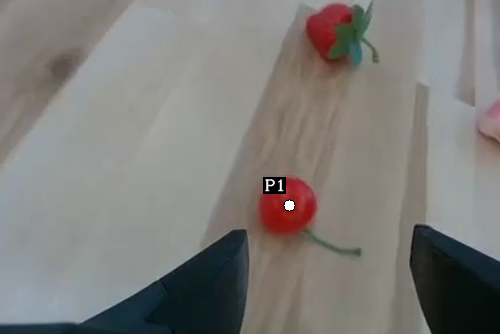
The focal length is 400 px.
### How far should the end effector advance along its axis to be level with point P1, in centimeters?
6.1

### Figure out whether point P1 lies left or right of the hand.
left

